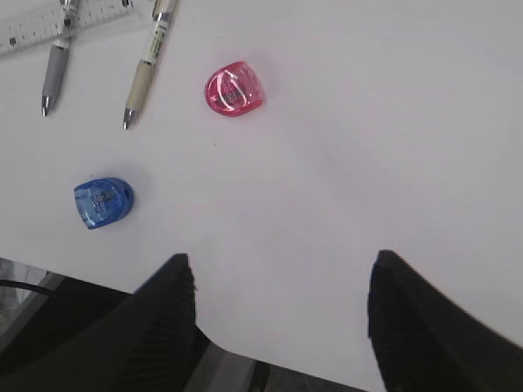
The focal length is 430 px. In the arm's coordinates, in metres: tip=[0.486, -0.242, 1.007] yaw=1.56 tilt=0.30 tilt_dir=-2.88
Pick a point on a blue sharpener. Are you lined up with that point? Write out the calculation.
Blue sharpener: pixel (104, 199)
Where the gripper would land: (297, 168)
Offset right in the image ≈ -0.147 m
Offset up in the image ≈ -0.022 m
Image right, in the arm's axes = (cos(yaw), sin(yaw)) = (cos(1.56), sin(1.56)) = (0.011, 1.000)
Image up, in the arm's axes = (-sin(yaw), cos(yaw)) = (-1.000, 0.011)
Move = offset right × image right + offset up × image up = -0.147 × (0.011, 1.000) + (-0.022) × (-1.000, 0.011) = (0.020, -0.147) m
Target = tip + move = (0.486, -0.242) + (0.020, -0.147) = (0.506, -0.389) m
Distance to move = √(0.020² + (-0.147)²) = 0.148 m
Lined up (within 0.02 m)? 0.148 ≥ 0.02, so no
